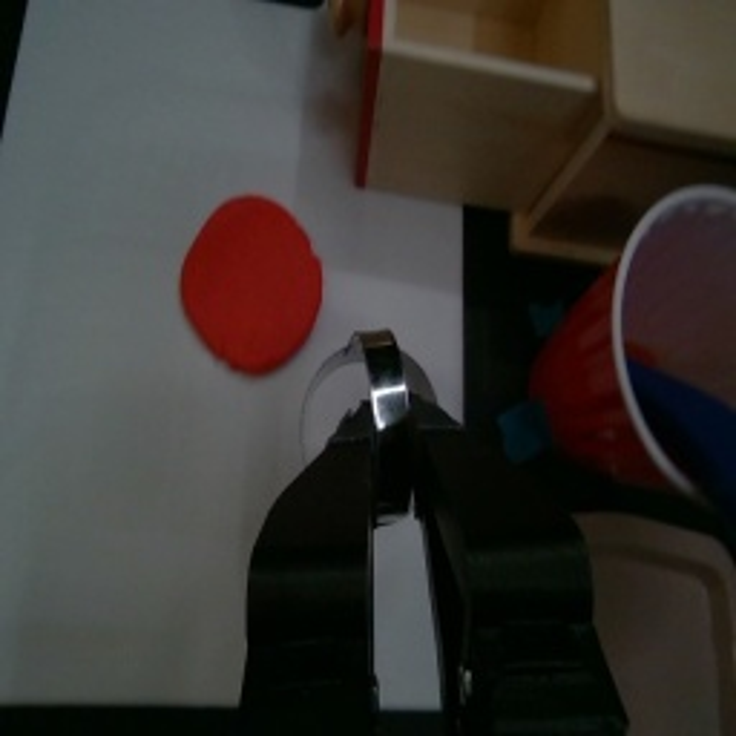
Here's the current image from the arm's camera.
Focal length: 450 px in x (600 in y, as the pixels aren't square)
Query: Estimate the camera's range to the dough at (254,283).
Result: About 17.4 cm
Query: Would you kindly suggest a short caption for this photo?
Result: Robot gripper holding a shiny metal ring tool
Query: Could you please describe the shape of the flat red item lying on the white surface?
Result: It is a flat, roughly oval shape with slightly uneven edges.
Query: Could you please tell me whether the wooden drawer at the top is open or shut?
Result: Open
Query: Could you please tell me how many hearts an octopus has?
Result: An octopus has three hearts.
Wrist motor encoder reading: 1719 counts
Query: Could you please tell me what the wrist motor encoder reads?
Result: The wrist motor encoder reads 1719 counts.
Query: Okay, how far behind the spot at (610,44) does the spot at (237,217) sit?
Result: About 4.8 cm
